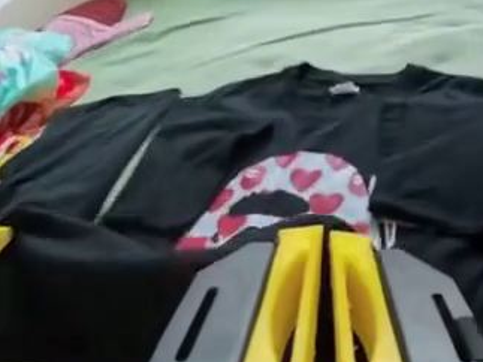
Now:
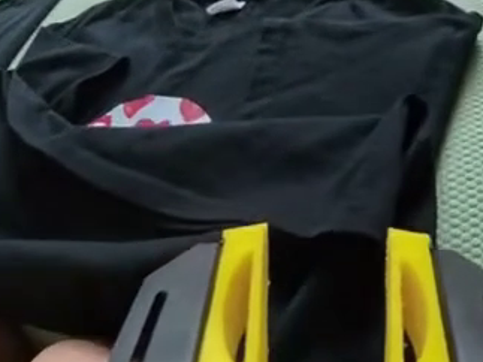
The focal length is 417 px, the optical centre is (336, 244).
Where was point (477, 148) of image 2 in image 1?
out of view
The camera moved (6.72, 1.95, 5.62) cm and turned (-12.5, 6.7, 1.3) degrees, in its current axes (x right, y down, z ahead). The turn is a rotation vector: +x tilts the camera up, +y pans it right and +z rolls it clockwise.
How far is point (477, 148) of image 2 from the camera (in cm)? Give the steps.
Match in image 1: out of view, so can't triangulate
Depth by eye: about 29.1 cm
